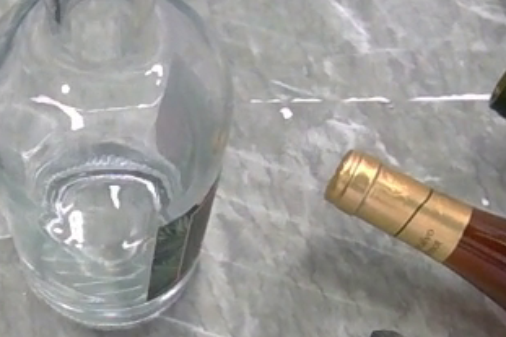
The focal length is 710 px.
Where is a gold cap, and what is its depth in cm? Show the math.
Pixel: (384, 197)
Endpoints: (336, 172), (460, 237)
Size in pixels = √((460 - 336)² + (237 - 172)²) = 140 px
Real size ≈ 6.3 cm
Distance = focal length · real size / size in pixels = 710 · 6.3 / 140 = 31.9 cm
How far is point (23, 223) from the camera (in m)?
0.26
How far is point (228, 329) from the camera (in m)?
0.36
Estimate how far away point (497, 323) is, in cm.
36.9
